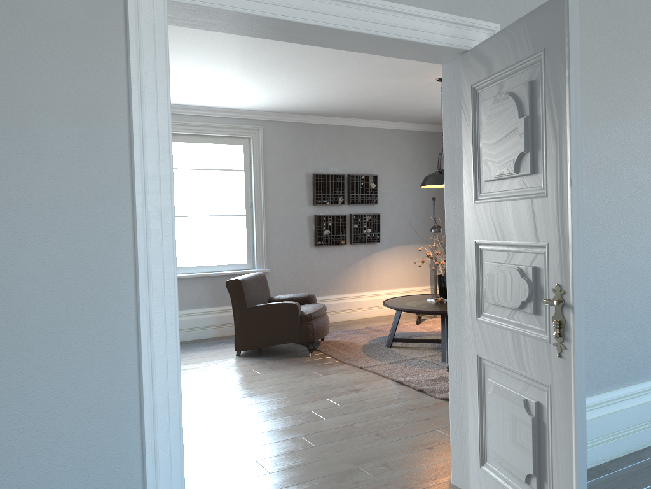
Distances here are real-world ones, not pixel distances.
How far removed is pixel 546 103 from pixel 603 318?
1548 mm

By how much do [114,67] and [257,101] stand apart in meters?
4.75

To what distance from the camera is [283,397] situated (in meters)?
4.30

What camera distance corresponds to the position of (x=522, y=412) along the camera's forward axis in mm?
2193

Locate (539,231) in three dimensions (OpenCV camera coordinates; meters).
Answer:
(0.79, -0.03, 2.07)

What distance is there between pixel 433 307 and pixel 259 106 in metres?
3.19

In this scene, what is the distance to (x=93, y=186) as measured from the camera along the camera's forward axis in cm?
179

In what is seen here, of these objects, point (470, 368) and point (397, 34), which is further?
point (470, 368)

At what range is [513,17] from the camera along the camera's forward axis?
2.69 metres

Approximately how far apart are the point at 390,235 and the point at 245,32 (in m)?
6.02

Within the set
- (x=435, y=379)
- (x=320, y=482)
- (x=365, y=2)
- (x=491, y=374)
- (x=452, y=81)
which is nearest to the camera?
(x=365, y=2)

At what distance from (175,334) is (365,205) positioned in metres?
6.10

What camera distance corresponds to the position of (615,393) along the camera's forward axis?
308 centimetres

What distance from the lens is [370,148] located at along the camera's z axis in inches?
310

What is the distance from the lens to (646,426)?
10.4 ft

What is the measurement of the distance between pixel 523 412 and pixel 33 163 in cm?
194

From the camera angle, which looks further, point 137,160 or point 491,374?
point 491,374

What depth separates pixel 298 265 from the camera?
7.35 meters

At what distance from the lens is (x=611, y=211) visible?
307 cm

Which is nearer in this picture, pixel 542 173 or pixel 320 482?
pixel 542 173

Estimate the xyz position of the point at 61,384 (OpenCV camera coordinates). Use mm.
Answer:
(-819, 446, 1749)

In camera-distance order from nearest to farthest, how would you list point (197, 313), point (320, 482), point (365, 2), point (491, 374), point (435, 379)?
point (365, 2)
point (491, 374)
point (320, 482)
point (435, 379)
point (197, 313)

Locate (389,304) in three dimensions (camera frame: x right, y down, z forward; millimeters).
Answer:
(647, 639, 5713)
